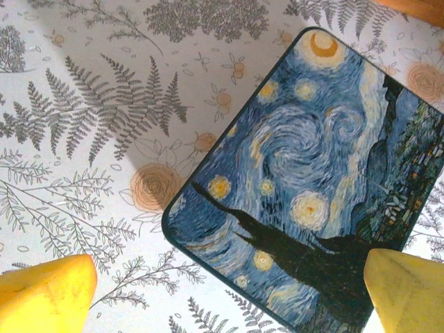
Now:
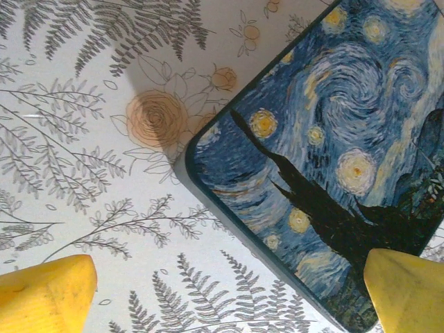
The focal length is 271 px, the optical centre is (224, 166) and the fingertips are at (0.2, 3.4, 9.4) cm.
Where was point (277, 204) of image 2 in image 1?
[241, 249]
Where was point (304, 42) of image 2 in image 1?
[244, 116]
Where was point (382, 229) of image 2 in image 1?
[345, 256]
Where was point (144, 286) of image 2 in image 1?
[163, 330]
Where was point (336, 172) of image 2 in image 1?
[290, 214]
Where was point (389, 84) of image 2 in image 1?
[328, 130]
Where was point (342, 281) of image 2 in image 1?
[313, 308]
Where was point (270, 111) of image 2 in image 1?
[224, 176]
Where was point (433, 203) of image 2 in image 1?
[393, 224]
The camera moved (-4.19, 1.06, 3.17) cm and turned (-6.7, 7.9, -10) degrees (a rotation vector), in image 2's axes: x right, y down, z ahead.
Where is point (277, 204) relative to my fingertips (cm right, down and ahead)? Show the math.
In image 1: (241, 249)
Lens distortion: small
Without the rotation = (241, 249) rotated by (6.7, -7.9, 10) degrees = (192, 214)
Disparity in x = 192 - 277 = -85 px
Pixels from centre = 192 - 224 = -32 px
Depth = (focal length * move right - pixels from centre * move ahead) / disparity = (271 * (-4.19) - (-32) * 3.17) / (-85) = (-1135.49 - (-101.44)) / (-85) = -1034.05 / (-85) = 12.2 cm
Right of the camera = (x - centre x) * depth / focal length = (277 - 224) * 12.2 / 271 = 2.4 cm
Down from the camera = (y - centre y) * depth / focal length = (204 - 166) * 12.2 / 271 = 1.7 cm
Offset = (right, down, depth) - fingertips = (2.4, 1.7, 12.2) - (0.2, 3.4, 9.4) = (2.2, -1.7, 2.8) cm
If I closed now, would that point be between the fingertips? no
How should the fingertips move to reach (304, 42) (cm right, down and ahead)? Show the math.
In image 1: (244, 116)
Lens distortion: small
Without the rotation = (244, 116) rotated by (6.7, -7.9, 10) degrees = (218, 84)
Disparity in x = 218 - 304 = -86 px
Pixels from centre = 218 - 224 = -6 px
Depth = (focal length * move right - pixels from centre * move ahead) / disparity = (271 * (-4.19) - (-6) * 3.17) / (-86) = (-1135.49 - (-19.02)) / (-86) = -1116.47 / (-86) = 13.0 cm
Right of the camera = (x - centre x) * depth / focal length = (304 - 224) * 13.0 / 271 = 3.8 cm
Down from the camera = (y - centre y) * depth / focal length = (42 - 166) * 13.0 / 271 = -5.9 cm
Offset = (right, down, depth) - fingertips = (3.8, -5.9, 13.0) - (0.2, 3.4, 9.4) = (3.6, -9.3, 3.6) cm
If I closed now, would that point be between the fingertips? no
